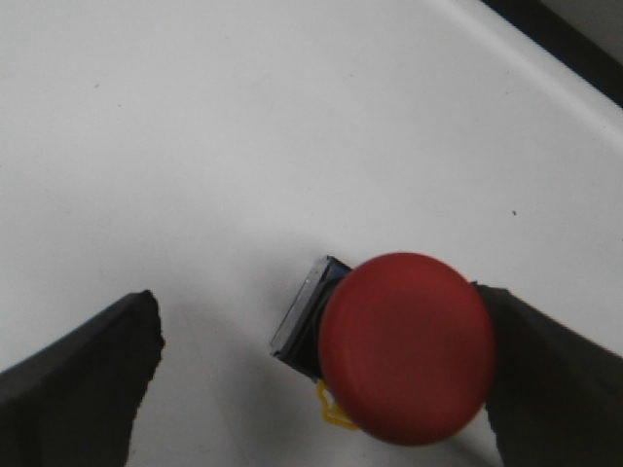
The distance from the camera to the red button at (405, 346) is 0.099 m.
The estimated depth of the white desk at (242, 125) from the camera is 0.179 m.
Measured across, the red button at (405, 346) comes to 0.038 m.
